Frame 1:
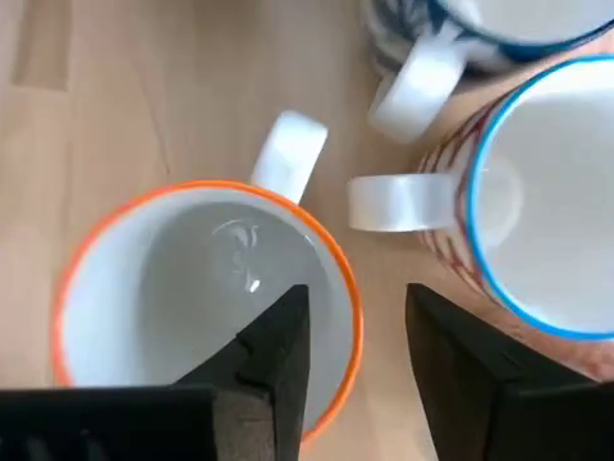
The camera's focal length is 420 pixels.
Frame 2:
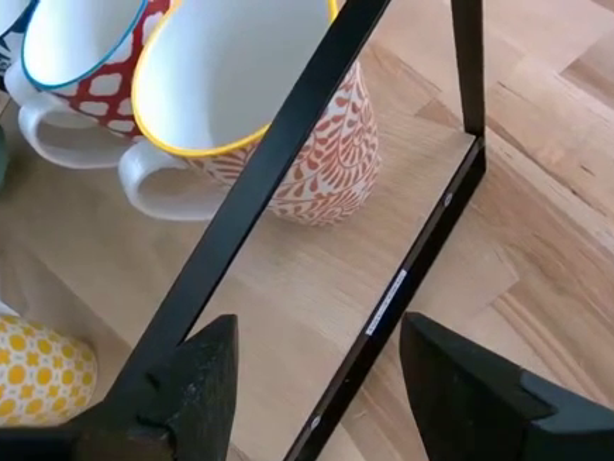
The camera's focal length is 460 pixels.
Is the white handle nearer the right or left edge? Left.
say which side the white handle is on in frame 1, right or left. Right.
